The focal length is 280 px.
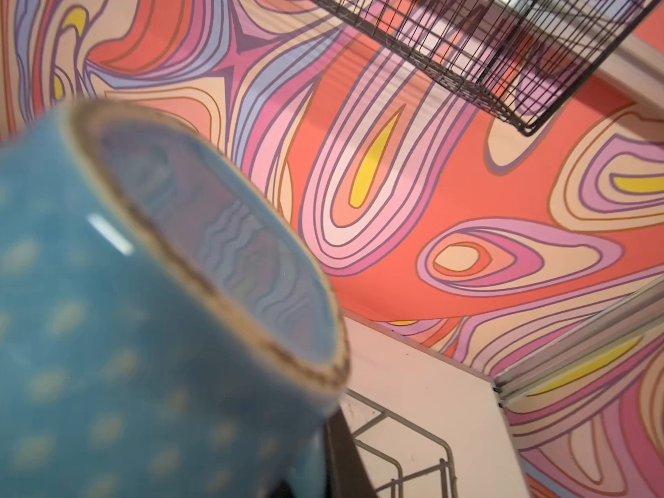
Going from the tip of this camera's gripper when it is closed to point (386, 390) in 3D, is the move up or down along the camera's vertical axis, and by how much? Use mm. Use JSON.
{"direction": "down", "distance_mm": 162}

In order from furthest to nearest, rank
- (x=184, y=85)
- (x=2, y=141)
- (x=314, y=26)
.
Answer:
(x=2, y=141)
(x=184, y=85)
(x=314, y=26)

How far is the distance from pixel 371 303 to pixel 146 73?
1.669 ft

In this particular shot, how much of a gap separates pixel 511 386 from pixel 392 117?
1.820 ft

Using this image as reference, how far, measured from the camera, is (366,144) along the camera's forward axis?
1.318ft

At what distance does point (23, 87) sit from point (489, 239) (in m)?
0.76

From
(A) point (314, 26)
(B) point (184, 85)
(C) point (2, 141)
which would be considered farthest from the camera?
(C) point (2, 141)

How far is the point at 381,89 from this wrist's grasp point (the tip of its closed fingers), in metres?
0.37

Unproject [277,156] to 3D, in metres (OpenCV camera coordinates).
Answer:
(-0.085, -0.132, 0.421)

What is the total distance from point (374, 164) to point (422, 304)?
27.2cm

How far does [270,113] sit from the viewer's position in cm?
39.0

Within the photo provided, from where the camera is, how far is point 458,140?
38.9cm

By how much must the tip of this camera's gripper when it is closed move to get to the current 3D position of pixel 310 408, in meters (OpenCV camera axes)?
(0.006, -0.024, -0.045)

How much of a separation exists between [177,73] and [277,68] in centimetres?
14.3

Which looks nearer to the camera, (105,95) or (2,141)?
(105,95)

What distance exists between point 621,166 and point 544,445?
17.44 inches

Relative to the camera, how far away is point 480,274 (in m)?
0.50

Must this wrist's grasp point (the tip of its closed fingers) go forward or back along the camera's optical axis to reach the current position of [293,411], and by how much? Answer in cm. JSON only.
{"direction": "back", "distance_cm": 4.9}

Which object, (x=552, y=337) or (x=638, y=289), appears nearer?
(x=638, y=289)

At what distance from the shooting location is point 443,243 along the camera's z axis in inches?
18.60

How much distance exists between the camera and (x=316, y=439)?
7.1 cm

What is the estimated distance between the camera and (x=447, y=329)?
1.867ft

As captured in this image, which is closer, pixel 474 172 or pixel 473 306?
pixel 474 172

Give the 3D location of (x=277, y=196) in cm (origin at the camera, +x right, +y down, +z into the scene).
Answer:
(-9.3, -8.1, 45.5)

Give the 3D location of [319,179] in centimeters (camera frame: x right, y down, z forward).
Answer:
(-2.1, -10.1, 43.4)

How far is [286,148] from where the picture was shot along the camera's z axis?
41.4 centimetres

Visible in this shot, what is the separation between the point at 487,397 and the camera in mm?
551
